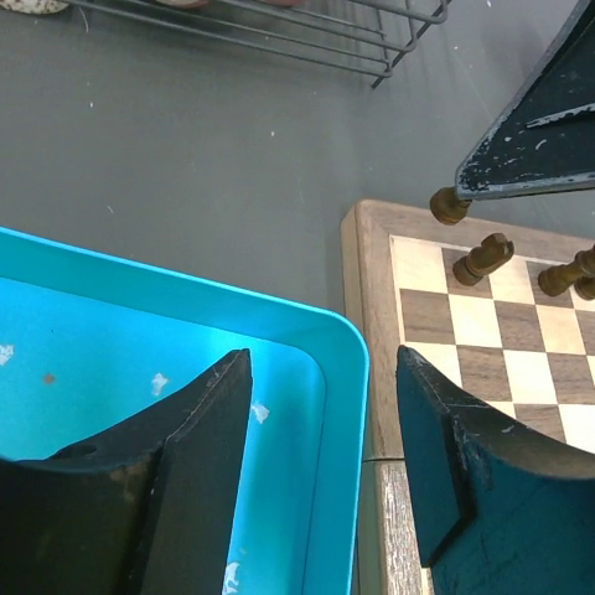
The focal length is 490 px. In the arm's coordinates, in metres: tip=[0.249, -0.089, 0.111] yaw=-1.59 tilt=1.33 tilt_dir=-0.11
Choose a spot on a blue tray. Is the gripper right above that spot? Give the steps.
Blue tray: pixel (48, 340)
Spot straight below the gripper: (254, 421)
Error right in the picture ≈ -0.097 m
Error up in the picture ≈ 0.028 m
Picture right, in the arm's axes = (cos(yaw), sin(yaw)) = (cos(-1.59), sin(-1.59)) = (-0.019, -1.000)
Picture up, in the arm's axes = (-sin(yaw), cos(yaw)) = (1.000, -0.019)
Move = error right × picture right + error up × picture up = -0.097 × (-0.019, -1.000) + 0.028 × (1.000, -0.019) = (0.030, 0.096) m
Goal = tip + move = (0.249, -0.089) + (0.030, 0.096) = (0.279, 0.007) m
Length of the move = √(0.030² + 0.096²) = 0.101 m
Lined up (within 0.02 m)? 0.101 ≥ 0.02, so no
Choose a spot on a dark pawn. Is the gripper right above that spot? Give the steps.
Dark pawn: pixel (589, 288)
Spot straight below the gripper: (254, 421)
Error right in the picture ≈ 0.198 m
Error up in the picture ≈ 0.089 m
Picture right, in the arm's axes = (cos(yaw), sin(yaw)) = (cos(-1.59), sin(-1.59)) = (-0.019, -1.000)
Picture up, in the arm's axes = (-sin(yaw), cos(yaw)) = (1.000, -0.019)
Move = error right × picture right + error up × picture up = 0.198 × (-0.019, -1.000) + 0.089 × (1.000, -0.019) = (0.085, -0.200) m
Goal = tip + move = (0.249, -0.089) + (0.085, -0.200) = (0.334, -0.289) m
Length of the move = √(0.085² + (-0.200)²) = 0.217 m
Lined up (within 0.02 m)? 0.217 ≥ 0.02, so no
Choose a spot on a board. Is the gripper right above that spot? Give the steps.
Board: pixel (553, 362)
Spot straight below the gripper: (254, 421)
Error right in the picture ≈ 0.165 m
Error up in the picture ≈ 0.040 m
Picture right, in the arm's axes = (cos(yaw), sin(yaw)) = (cos(-1.59), sin(-1.59)) = (-0.019, -1.000)
Picture up, in the arm's axes = (-sin(yaw), cos(yaw)) = (1.000, -0.019)
Move = error right × picture right + error up × picture up = 0.165 × (-0.019, -1.000) + 0.040 × (1.000, -0.019) = (0.037, -0.166) m
Goal = tip + move = (0.249, -0.089) + (0.037, -0.166) = (0.286, -0.255) m
Length of the move = √(0.037² + (-0.166)²) = 0.170 m
Lined up (within 0.02 m)? 0.170 ≥ 0.02, so no
